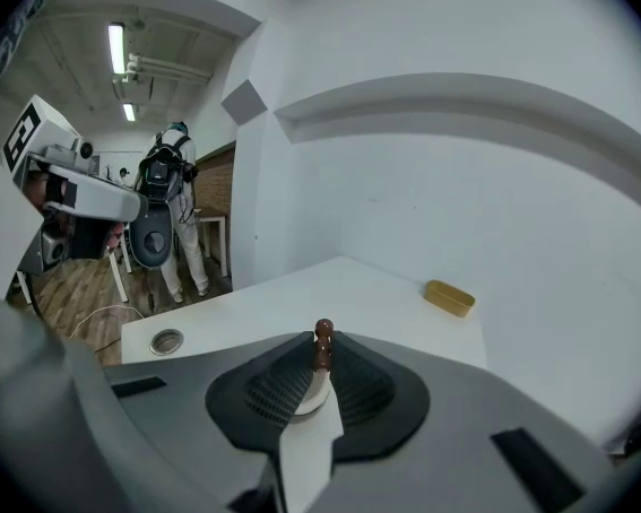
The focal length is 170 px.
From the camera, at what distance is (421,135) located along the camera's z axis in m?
0.522

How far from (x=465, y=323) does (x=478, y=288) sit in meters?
0.191

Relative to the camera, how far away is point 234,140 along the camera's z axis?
4.031 feet

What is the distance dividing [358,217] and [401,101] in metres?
0.564

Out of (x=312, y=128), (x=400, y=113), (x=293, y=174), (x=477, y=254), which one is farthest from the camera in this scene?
(x=293, y=174)

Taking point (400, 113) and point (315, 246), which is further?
point (315, 246)

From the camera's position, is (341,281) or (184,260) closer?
(341,281)

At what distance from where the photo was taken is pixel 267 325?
13.83 inches

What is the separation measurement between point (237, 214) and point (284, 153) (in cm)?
53.7

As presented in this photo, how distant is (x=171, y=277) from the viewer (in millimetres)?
1305

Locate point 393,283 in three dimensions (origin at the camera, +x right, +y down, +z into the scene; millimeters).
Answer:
(286, 105, 632)

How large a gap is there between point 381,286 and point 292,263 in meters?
0.679

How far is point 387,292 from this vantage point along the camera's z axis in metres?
0.557

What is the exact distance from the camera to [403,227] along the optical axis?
64.9cm

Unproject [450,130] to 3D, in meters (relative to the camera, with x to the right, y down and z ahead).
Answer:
(0.489, -0.466, 0.448)

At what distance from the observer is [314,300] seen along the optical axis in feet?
1.541

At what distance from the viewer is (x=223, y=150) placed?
1562 mm

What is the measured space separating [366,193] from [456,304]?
560 mm

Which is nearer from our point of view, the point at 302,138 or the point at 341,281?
the point at 341,281

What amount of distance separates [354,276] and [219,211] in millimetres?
1925

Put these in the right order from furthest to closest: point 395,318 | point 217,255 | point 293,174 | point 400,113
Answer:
point 217,255, point 293,174, point 400,113, point 395,318

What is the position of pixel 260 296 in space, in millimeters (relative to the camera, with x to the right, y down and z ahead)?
(-162, 110, 444)

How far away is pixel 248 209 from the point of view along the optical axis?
3.370 feet
